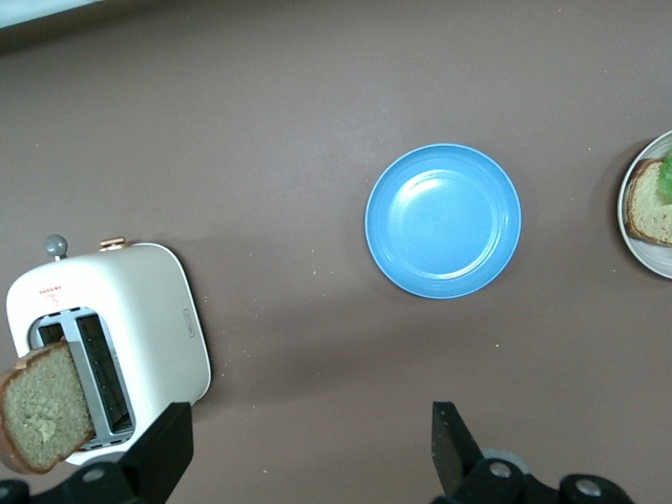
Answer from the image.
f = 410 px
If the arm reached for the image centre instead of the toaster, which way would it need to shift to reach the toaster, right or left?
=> left
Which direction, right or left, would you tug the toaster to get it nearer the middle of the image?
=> right
